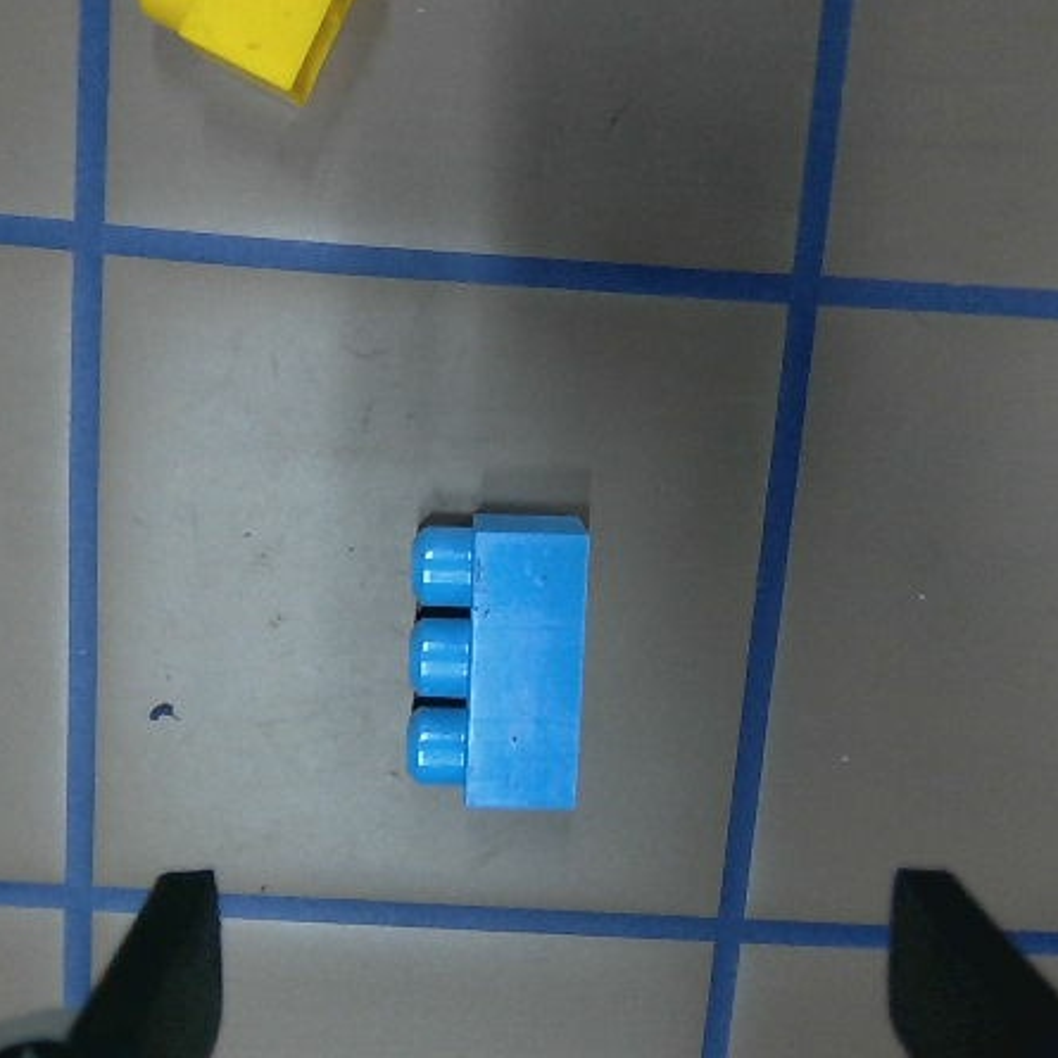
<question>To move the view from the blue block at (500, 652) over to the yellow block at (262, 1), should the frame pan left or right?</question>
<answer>left</answer>
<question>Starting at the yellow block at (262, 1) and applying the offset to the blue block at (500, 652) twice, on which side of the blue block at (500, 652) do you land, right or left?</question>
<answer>right</answer>
